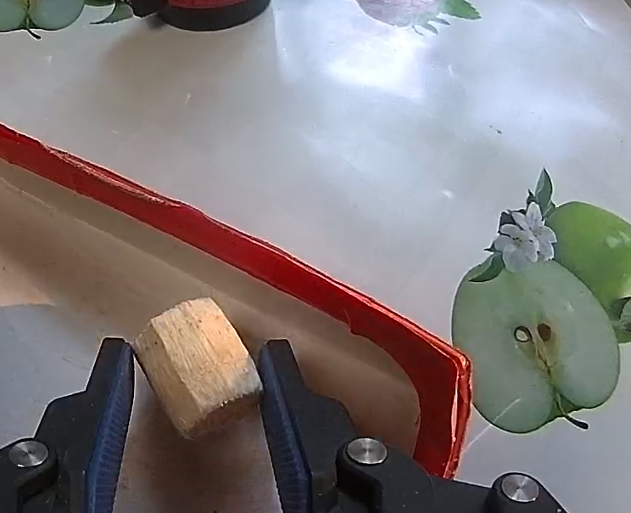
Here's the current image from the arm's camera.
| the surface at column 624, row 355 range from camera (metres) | 0.14 |
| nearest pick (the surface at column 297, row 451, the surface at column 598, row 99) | surface at column 297, row 451 |
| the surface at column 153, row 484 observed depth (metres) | 0.12 |
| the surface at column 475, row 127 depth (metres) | 0.19 |
